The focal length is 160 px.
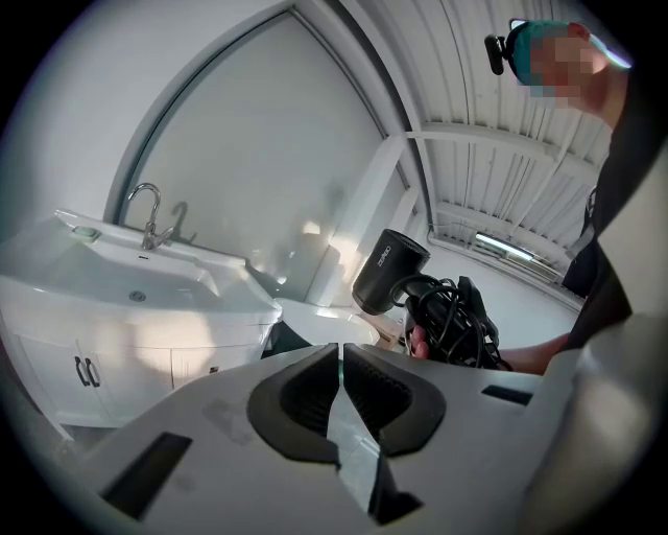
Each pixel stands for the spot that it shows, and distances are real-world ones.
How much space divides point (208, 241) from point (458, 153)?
8.623 feet

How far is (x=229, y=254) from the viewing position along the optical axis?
87.6 centimetres

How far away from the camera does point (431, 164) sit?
1755mm

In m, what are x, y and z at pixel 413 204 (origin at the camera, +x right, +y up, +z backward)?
(1.211, 0.970, -2.192)

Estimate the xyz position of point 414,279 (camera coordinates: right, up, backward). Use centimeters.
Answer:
(10.9, -1.7, -20.2)

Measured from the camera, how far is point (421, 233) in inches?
123.67

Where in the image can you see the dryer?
(388, 273)

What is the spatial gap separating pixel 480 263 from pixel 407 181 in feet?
10.357

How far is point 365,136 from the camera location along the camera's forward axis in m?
1.269

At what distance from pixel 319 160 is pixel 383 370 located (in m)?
1.329

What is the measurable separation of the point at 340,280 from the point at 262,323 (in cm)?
118.0

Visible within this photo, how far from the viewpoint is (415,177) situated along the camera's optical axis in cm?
192.7

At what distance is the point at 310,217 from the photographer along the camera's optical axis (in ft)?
4.087

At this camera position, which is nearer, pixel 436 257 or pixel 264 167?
pixel 264 167

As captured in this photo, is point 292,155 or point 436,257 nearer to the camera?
point 292,155

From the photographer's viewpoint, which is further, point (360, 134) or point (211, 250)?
point (360, 134)

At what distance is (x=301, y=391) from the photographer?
67 mm

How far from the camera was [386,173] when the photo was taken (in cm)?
146.2
